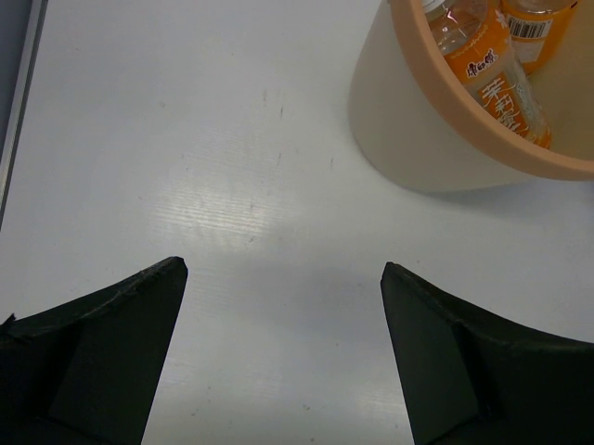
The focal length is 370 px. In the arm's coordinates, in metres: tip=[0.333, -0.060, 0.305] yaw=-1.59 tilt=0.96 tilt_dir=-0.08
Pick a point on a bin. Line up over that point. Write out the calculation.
Bin: pixel (418, 124)
Spot straight below the gripper: (270, 256)
Error right in the image ≈ 0.098 m
Error up in the image ≈ 0.096 m
Image right, in the arm's axes = (cos(yaw), sin(yaw)) = (cos(-1.59), sin(-1.59)) = (-0.019, -1.000)
Image up, in the arm's axes = (-sin(yaw), cos(yaw)) = (1.000, -0.019)
Move = error right × image right + error up × image up = 0.098 × (-0.019, -1.000) + 0.096 × (1.000, -0.019) = (0.094, -0.100) m
Goal = tip + move = (0.333, -0.060) + (0.094, -0.100) = (0.427, -0.160) m
Distance to move = √(0.094² + (-0.100)²) = 0.137 m
Lined up before the move (within 0.02 m)? 0.137 ≥ 0.02, so no
